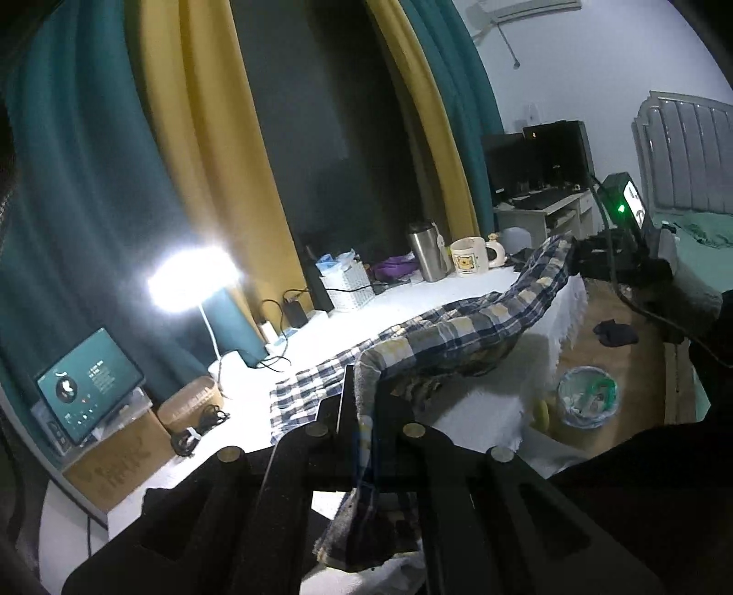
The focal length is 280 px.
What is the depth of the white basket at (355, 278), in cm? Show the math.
True span: about 11.3 cm
Edge pixels: (330, 297), (368, 279)
Span in pixels = sqrt((368 - 330)^2 + (297 - 279)^2) = 42 px
Depth = focal length * true span / span in pixels = 280 * 11.3 / 42 = 75.3 cm
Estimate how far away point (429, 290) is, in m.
0.69
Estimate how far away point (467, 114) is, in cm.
93.0
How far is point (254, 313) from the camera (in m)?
0.65
